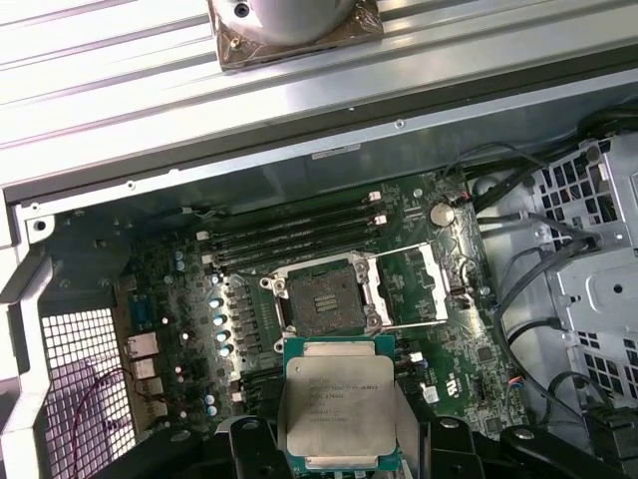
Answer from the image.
Of point x=512, y=209 and point x=184, y=206, the more remote from the camera is point x=512, y=209.
Measured in 3D, the distance from the cpu cover near x=414, y=284 to point x=156, y=411 is 0.237 m.
By my estimate, the cpu cover near x=414, y=284 is 0.338 m from the camera.
The scene depth at point x=156, y=411 is 0.318 m.
From point x=160, y=111 to point x=512, y=209 it is 0.342 m.
